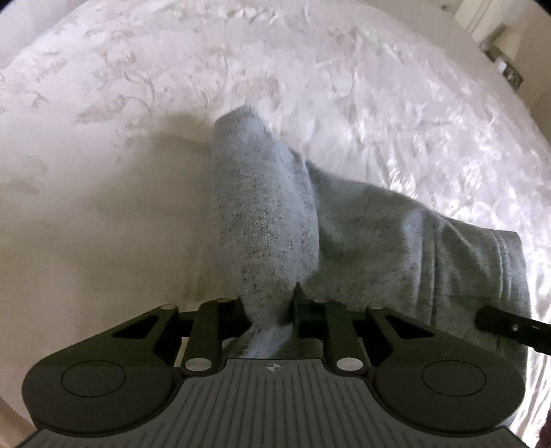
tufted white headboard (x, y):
no tufted white headboard in this image
